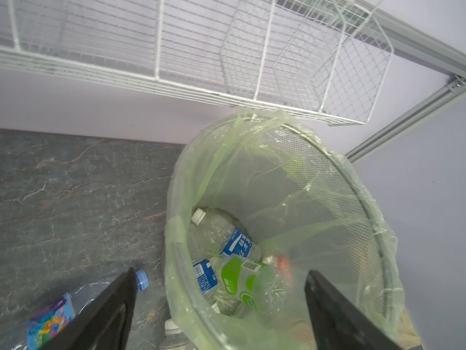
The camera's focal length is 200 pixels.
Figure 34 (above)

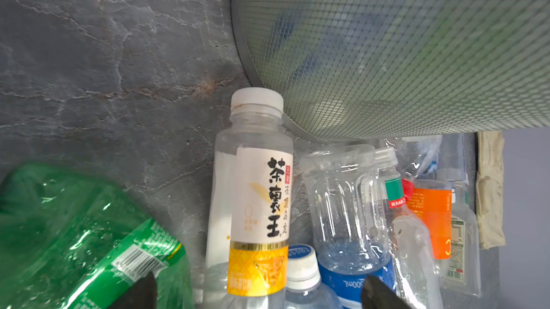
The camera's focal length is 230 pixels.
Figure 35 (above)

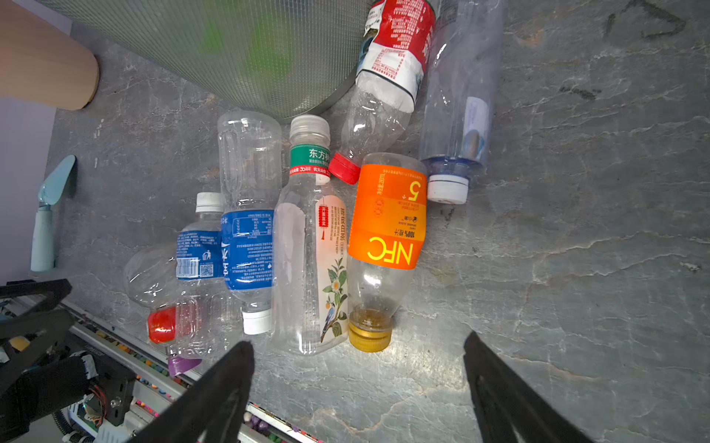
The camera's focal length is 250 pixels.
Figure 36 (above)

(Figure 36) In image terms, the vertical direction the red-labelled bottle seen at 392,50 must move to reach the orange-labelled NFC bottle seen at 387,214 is down.
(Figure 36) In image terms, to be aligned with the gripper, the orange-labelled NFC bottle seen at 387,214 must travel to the left.
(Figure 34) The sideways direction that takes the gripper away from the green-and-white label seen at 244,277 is left.
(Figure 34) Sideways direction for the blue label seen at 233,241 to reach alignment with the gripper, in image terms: left.
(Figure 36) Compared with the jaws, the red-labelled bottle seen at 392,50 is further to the right in the image.
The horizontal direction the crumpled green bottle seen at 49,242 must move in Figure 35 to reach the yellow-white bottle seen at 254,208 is right.
